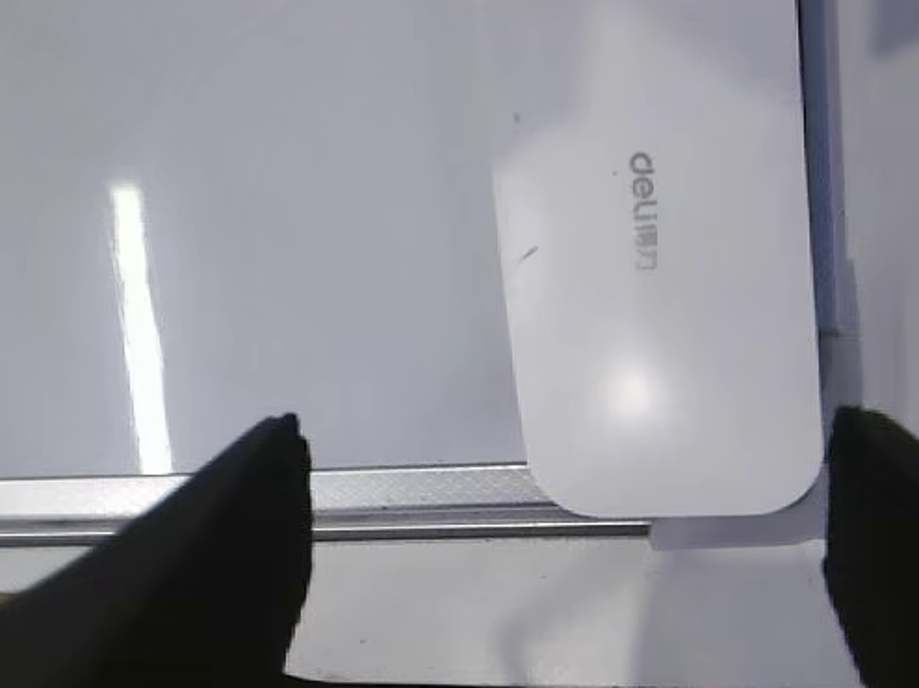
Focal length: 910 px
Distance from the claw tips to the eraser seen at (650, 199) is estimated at 7 cm.
